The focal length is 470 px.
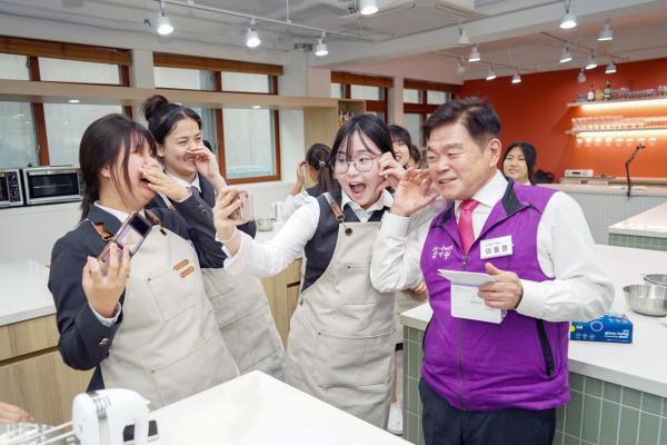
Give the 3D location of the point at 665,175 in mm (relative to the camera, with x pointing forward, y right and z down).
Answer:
(8258, 5824, -829)

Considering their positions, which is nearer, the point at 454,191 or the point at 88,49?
the point at 454,191

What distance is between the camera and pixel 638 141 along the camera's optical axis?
843cm

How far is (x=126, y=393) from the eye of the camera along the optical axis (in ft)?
3.00

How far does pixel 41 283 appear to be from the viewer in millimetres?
2570

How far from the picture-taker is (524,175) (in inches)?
141

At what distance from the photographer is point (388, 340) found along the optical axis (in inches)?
67.8

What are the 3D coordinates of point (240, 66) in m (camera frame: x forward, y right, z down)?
(6.64, -1.31, -2.20)

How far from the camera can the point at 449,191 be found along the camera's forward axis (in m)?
1.41

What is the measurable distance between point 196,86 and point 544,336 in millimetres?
6128

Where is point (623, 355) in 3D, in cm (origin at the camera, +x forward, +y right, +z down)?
(151, 93, 43)

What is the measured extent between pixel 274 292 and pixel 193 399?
2.24 m

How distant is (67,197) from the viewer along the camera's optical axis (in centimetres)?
458

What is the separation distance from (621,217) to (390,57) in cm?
370

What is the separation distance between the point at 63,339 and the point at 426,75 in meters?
9.17

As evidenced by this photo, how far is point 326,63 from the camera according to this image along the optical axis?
7035 millimetres

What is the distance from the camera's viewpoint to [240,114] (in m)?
7.06

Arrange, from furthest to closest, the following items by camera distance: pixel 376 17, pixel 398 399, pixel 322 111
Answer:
pixel 322 111 > pixel 376 17 > pixel 398 399

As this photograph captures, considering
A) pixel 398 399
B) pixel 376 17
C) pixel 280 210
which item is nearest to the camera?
pixel 398 399

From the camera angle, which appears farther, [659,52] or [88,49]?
[659,52]

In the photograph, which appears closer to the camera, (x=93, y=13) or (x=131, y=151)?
(x=131, y=151)

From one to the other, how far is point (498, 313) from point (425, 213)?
571 mm

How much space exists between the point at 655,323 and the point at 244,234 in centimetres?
156
